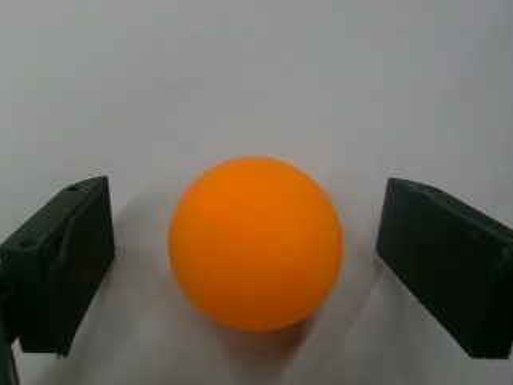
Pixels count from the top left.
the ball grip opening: 3.7 cm
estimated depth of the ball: 6.8 cm
